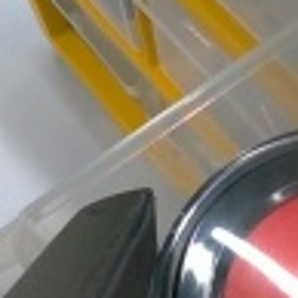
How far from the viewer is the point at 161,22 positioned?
25.3 centimetres

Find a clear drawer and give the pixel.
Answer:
[154,158]

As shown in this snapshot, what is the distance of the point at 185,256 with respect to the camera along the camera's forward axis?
87 millimetres

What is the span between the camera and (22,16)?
20.14 inches

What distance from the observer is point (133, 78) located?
13.91 inches

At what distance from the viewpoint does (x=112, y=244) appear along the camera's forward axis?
8.7 centimetres

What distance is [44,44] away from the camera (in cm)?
49.8

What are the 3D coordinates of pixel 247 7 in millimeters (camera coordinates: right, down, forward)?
(31, -43, 206)

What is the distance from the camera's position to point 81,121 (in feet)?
1.528

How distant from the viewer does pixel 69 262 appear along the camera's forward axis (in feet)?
0.274

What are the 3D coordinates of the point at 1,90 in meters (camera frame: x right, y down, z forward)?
(-0.095, -0.038, 0.484)
